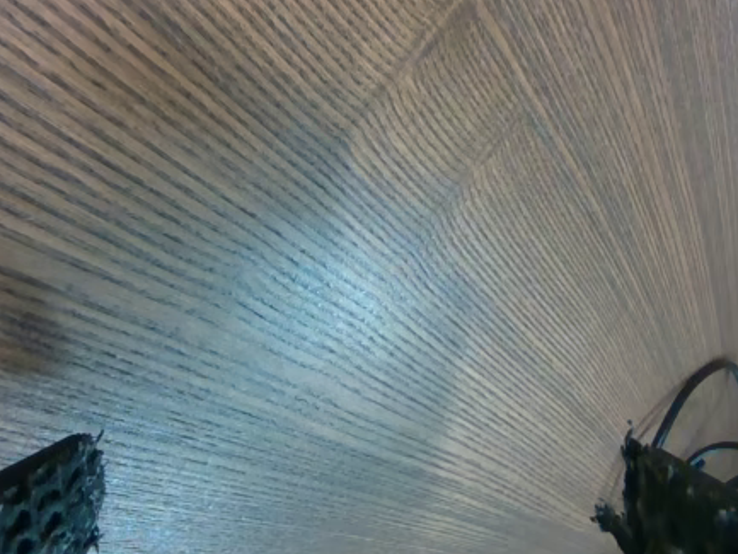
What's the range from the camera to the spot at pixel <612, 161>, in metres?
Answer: ~0.178 m
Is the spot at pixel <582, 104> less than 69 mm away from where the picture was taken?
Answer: nope
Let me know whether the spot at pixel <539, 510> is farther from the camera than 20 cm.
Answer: yep
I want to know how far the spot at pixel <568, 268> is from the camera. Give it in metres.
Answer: ~0.192 m
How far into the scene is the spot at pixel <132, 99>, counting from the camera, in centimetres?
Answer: ~8.8 cm
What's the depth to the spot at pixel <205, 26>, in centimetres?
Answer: ~9.0 cm
